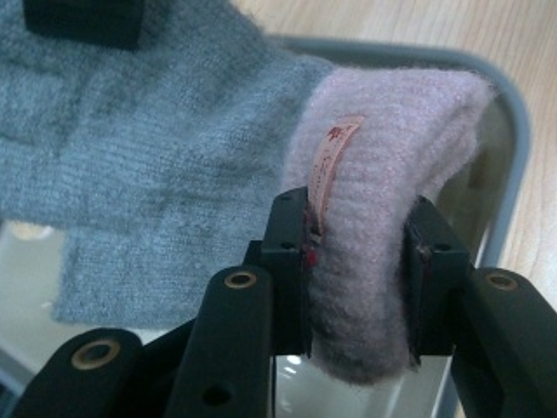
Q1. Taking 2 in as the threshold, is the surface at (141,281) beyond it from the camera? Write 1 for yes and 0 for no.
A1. 1

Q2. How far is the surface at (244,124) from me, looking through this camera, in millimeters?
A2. 109 mm

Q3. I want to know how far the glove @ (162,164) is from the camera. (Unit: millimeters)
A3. 104 mm

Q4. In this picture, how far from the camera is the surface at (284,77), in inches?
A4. 4.5 in

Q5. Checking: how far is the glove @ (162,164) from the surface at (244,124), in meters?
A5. 0.025 m

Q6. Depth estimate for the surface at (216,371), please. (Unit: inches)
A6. 1.9 in

